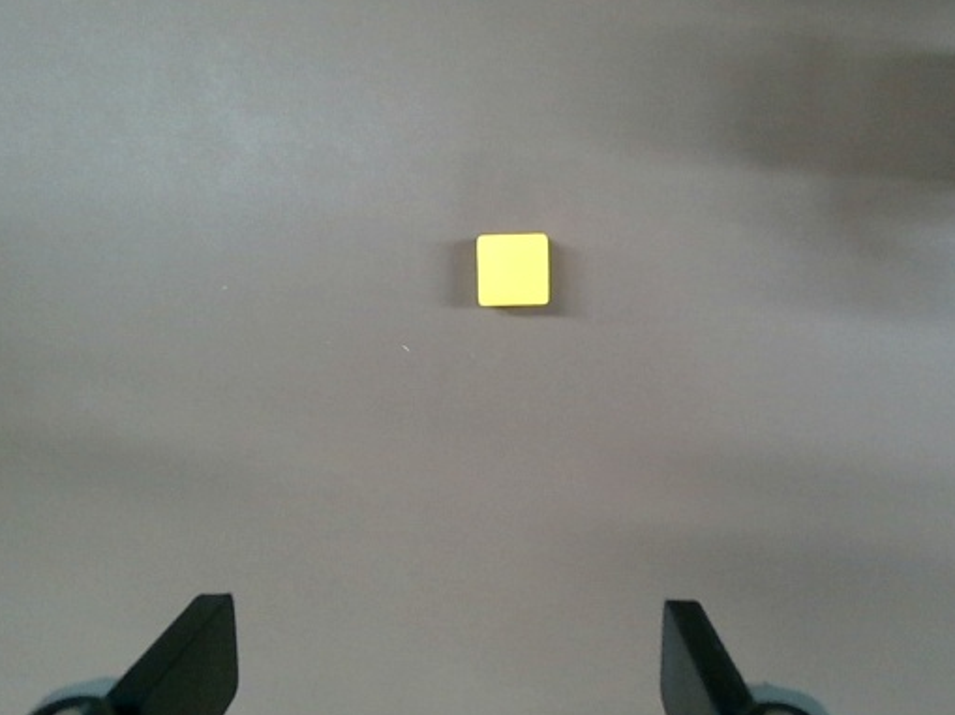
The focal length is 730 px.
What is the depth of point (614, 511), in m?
0.58
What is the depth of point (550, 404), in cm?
57.2
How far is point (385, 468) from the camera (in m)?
0.58
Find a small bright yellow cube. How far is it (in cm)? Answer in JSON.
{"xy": [513, 261], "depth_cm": 51.0}
